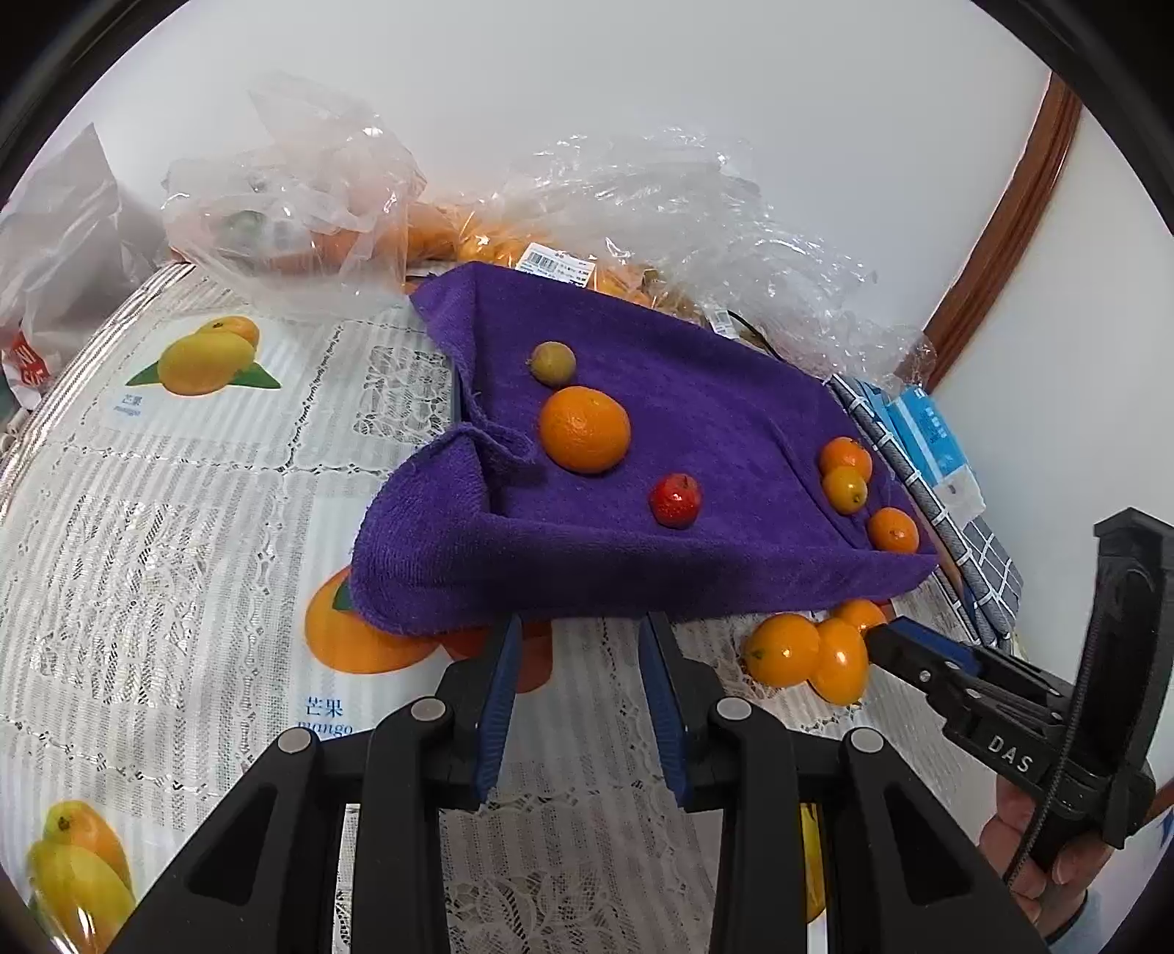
Question: Which is the more faraway one, the small brownish-green round fruit at (552, 362) or the purple towel at (478, 528)?
Answer: The more distant is the small brownish-green round fruit.

Question: Tell me the width of the orange at (585, 428) in the real world. Report lengths in centimeters.
Answer: It's about 4.1 centimeters across.

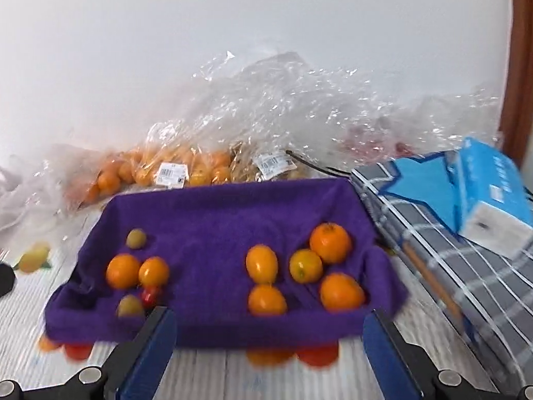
Question: Which is the more faraway one, the purple cloth-lined tray at (205, 229) or the orange at (331, 241)?
Answer: The more distant is the purple cloth-lined tray.

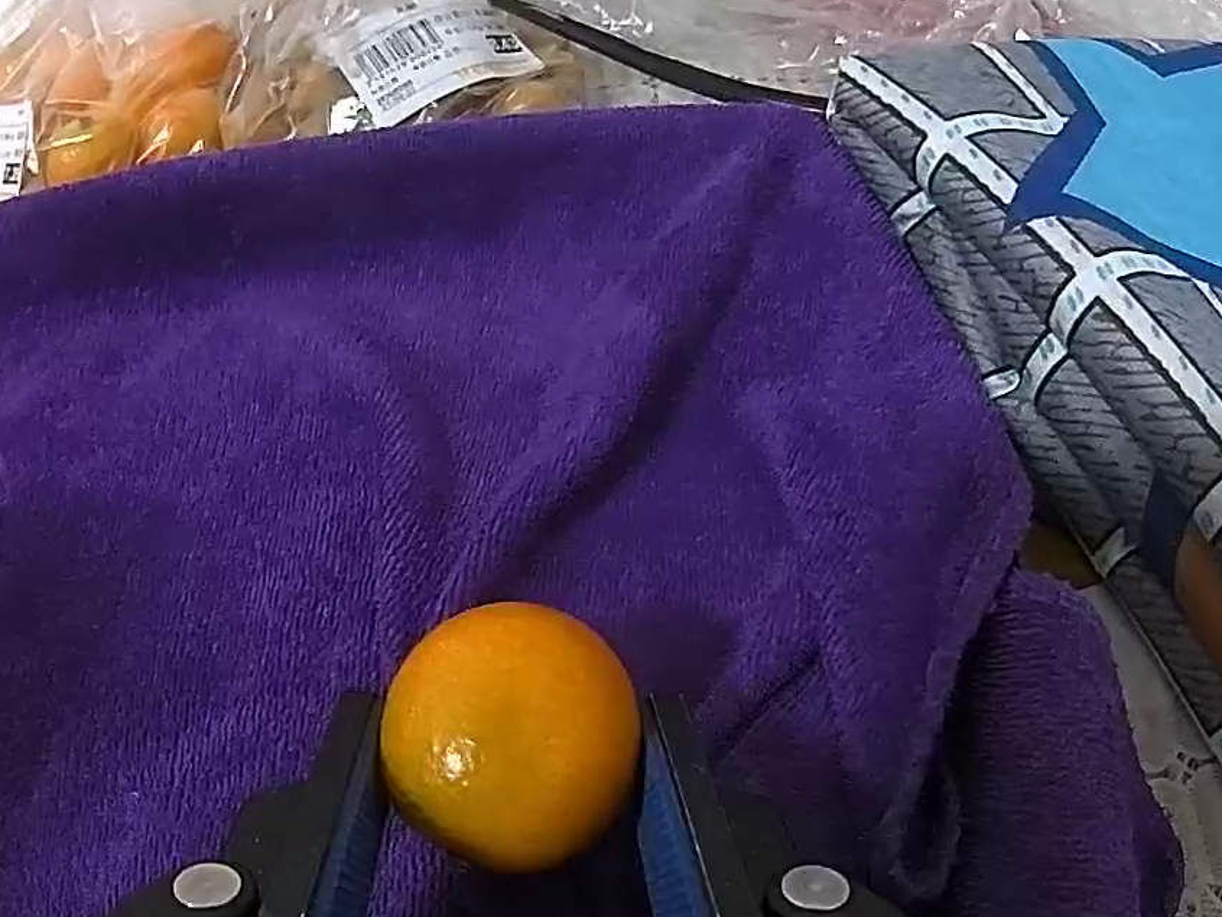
Question: Which is the more faraway one, the purple terry towel at (57, 504) or the orange at (513, 712)?
Answer: The more distant is the purple terry towel.

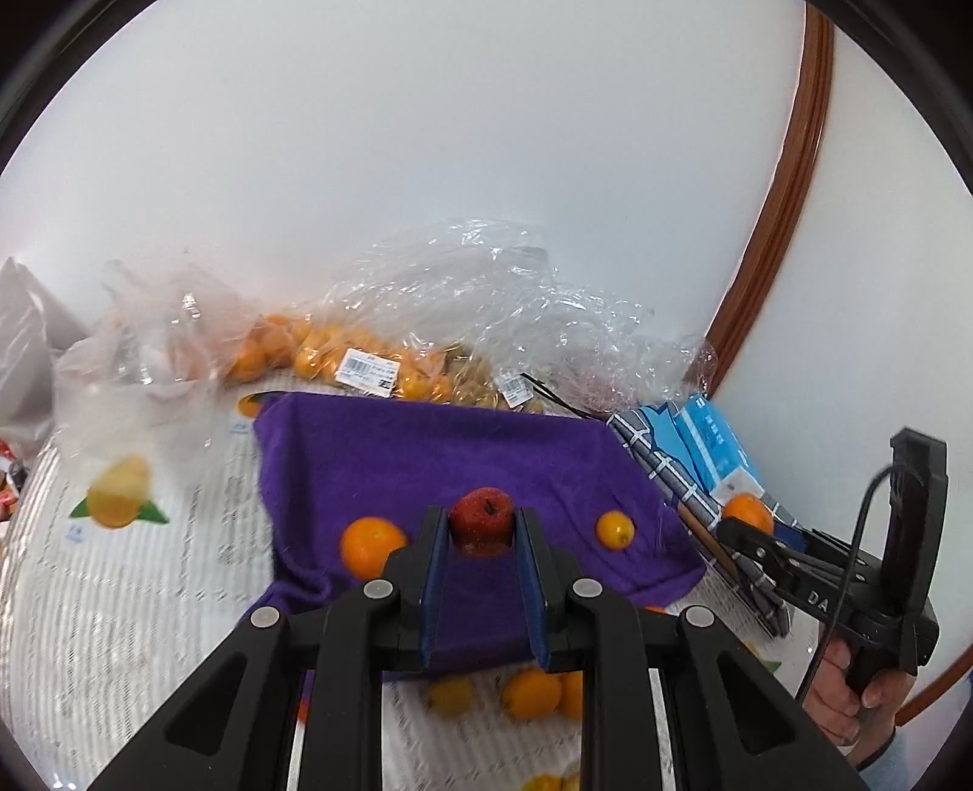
Question: Which is the more faraway one, the small red apple-like fruit at (481, 517) or the orange at (370, 539)?
Answer: The more distant is the orange.

